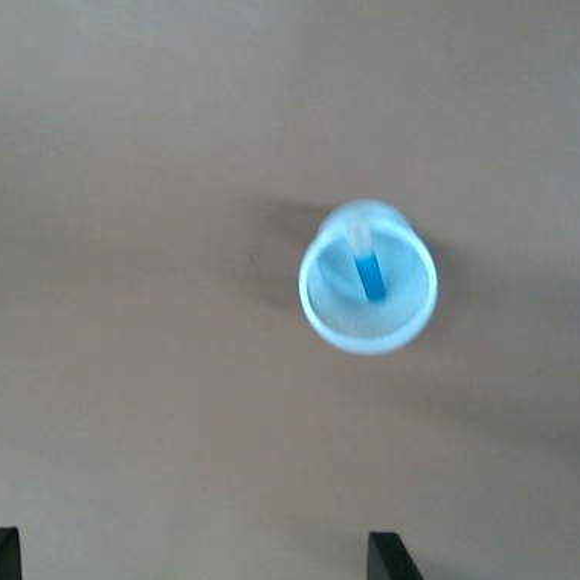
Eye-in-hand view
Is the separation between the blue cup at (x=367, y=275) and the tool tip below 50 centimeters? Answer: Yes.
